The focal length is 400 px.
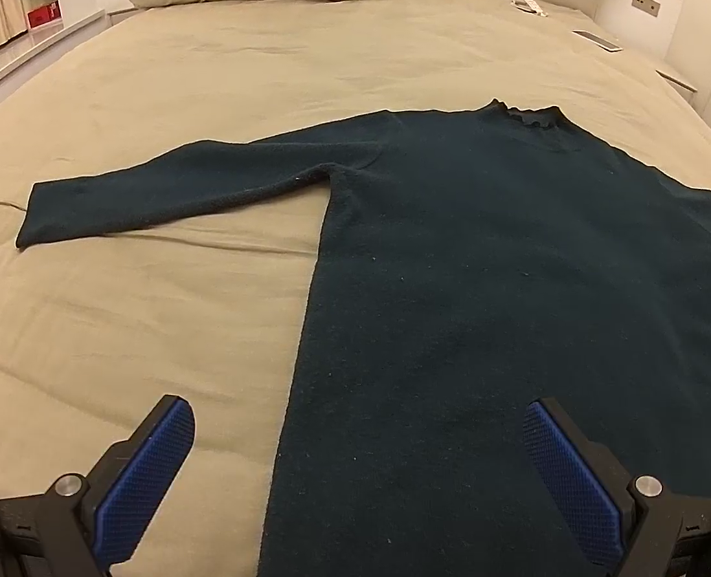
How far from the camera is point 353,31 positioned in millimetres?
801

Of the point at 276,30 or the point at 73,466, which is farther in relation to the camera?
the point at 276,30

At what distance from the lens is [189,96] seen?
1.819 ft

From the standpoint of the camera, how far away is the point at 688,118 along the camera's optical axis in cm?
69.6

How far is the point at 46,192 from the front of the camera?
393 mm

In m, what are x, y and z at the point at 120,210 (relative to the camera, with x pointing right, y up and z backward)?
(-0.248, 0.082, -0.372)

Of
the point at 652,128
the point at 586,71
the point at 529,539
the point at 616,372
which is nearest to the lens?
the point at 529,539

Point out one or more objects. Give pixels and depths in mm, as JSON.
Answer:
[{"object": "dark teal long-sleeved sweater", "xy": [500, 290], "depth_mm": 315}, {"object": "bed", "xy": [112, 335], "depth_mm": 285}]

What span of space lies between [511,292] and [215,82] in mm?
573

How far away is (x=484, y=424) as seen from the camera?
24.4cm

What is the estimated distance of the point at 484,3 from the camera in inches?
46.10

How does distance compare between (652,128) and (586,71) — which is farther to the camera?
(586,71)

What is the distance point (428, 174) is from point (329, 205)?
0.367 ft

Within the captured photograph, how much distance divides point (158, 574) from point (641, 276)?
1.549ft

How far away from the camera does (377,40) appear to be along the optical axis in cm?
75.9

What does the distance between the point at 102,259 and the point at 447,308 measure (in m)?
0.315

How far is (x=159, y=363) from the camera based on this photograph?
27.5cm

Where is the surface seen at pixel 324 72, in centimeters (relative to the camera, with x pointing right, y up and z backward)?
(-5.3, 36.2, -61.5)
